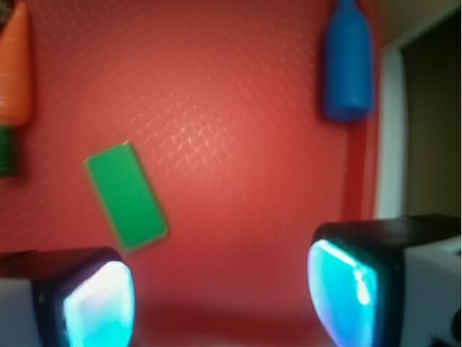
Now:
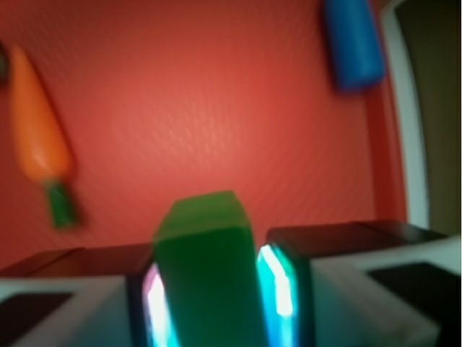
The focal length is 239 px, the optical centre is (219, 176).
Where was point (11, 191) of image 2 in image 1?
out of view
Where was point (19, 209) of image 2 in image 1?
out of view
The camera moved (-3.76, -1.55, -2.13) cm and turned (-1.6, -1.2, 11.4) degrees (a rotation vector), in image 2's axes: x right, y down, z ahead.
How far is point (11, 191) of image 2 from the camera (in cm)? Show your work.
Same point in image 1: out of view, so can't triangulate
Depth ≈ 16.4 cm
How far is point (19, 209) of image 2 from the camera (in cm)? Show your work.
Same point in image 1: out of view, so can't triangulate
Depth ≈ 16.5 cm
